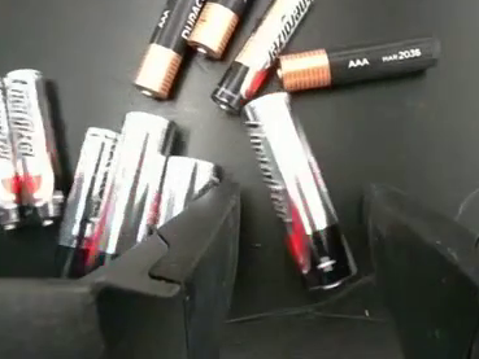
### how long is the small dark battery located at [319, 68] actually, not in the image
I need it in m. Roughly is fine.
0.04 meters

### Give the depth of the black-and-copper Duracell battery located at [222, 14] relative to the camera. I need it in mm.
118 millimeters

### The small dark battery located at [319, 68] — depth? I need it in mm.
113 millimeters

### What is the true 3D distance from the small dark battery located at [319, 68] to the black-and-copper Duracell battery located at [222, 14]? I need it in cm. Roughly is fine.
3 centimeters

